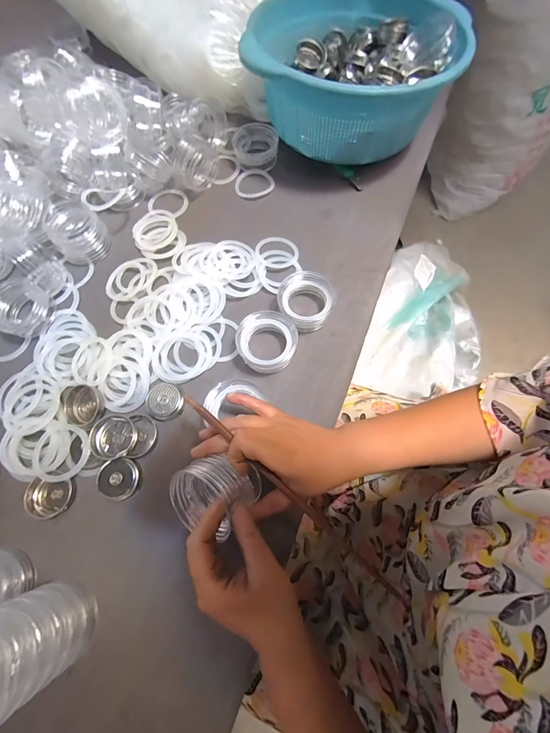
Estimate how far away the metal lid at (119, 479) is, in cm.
32.6
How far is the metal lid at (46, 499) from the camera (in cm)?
31.7
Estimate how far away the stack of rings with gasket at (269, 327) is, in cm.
36.8
